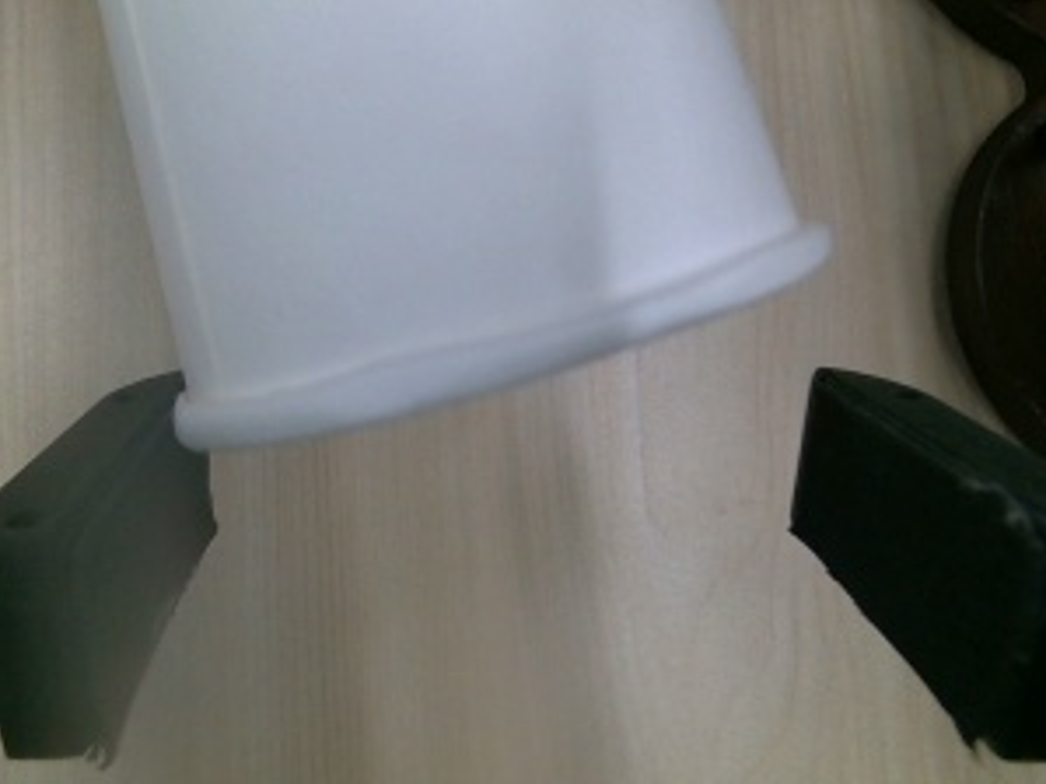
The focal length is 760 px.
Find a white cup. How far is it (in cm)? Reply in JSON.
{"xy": [463, 180], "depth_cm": 6.0}
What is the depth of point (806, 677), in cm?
16.3
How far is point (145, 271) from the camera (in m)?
0.178
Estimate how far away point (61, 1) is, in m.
0.188
